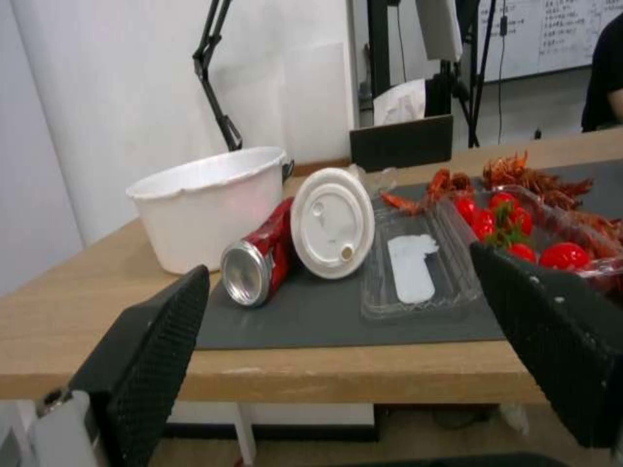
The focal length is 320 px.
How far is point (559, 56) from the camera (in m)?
2.288
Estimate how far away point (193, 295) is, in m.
0.108
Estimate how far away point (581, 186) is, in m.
0.405
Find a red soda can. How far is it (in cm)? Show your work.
Location: (258, 261)
Endpoints: (250, 233), (286, 276)
Apparent size = √((286 - 250)² + (276 - 233)²) = 56 px
Real size ≈ 5.7 cm
Distance from the camera = focal length · real size / apparent size = 320 · 5.7 / 56 = 32.6 cm
